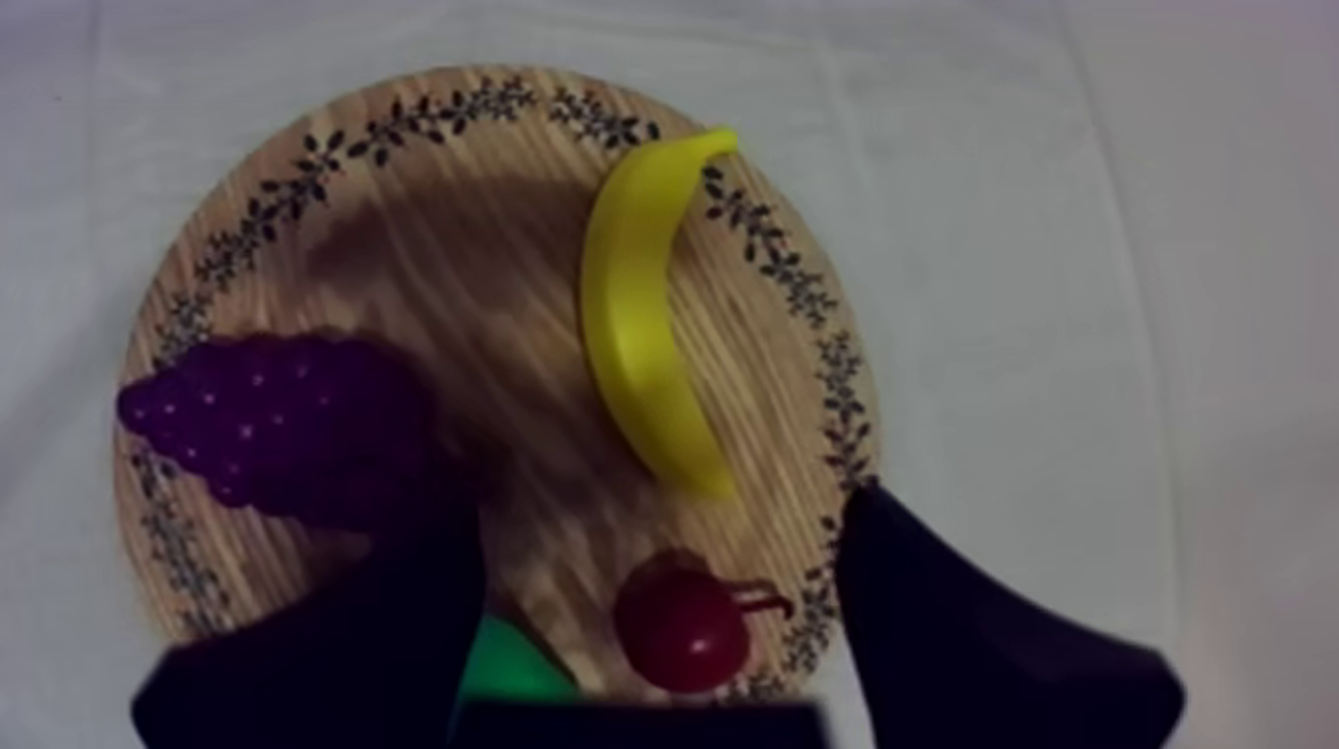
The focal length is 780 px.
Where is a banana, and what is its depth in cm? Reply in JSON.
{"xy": [638, 367], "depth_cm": 27.0}
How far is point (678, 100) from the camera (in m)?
0.317
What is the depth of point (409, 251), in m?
0.275
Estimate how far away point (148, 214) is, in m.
0.236
